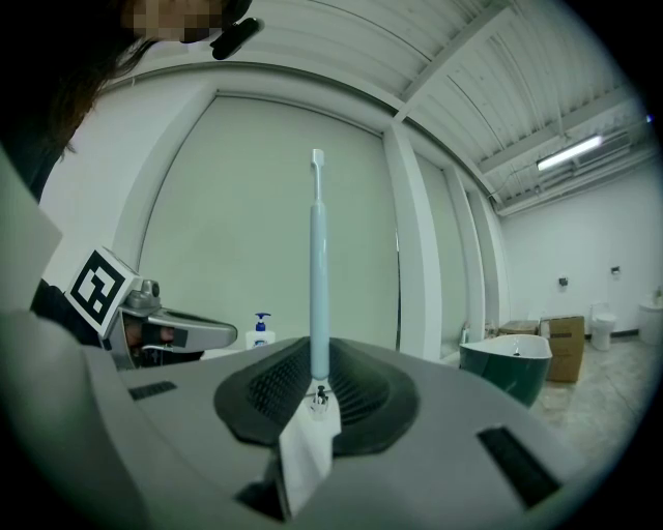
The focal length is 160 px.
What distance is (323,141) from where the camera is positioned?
3.135 feet

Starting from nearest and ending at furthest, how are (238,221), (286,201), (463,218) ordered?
(238,221)
(286,201)
(463,218)

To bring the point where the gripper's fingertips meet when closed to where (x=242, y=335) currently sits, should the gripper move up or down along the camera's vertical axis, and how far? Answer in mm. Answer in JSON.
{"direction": "down", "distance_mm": 282}

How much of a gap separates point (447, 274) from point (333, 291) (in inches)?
42.33

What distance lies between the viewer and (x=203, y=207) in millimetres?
633

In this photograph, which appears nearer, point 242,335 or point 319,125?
point 242,335

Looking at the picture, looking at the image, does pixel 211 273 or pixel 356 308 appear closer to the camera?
pixel 211 273

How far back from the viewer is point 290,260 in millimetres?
771

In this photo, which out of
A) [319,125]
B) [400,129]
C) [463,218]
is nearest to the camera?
[319,125]

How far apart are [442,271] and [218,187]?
5.555 ft

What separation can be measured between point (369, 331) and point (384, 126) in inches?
67.56

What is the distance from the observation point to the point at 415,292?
902mm

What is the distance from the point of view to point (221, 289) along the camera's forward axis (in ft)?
2.065

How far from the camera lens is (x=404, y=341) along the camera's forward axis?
92.5 cm

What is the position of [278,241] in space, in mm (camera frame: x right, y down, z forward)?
(-247, -110, 759)

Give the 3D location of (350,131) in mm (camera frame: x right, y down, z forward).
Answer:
(194, -1105, 1077)

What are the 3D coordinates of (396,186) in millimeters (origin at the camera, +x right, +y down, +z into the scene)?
(531, -595, 1082)

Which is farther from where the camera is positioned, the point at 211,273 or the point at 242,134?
the point at 242,134

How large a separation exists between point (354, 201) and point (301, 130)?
64.4 centimetres

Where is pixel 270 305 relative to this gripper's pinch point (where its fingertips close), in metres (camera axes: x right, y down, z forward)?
(-0.262, 0.148, 0.600)

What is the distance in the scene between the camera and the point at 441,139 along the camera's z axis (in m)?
1.193

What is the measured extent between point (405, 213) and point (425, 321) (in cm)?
72.5

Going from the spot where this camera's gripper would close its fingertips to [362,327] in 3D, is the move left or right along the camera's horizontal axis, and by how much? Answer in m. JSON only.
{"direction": "right", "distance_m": 0.212}

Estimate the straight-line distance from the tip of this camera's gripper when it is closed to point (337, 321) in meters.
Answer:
0.769

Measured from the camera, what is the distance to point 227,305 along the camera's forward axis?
24.84 inches

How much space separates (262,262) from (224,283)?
0.666ft

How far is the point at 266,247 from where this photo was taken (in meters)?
0.734
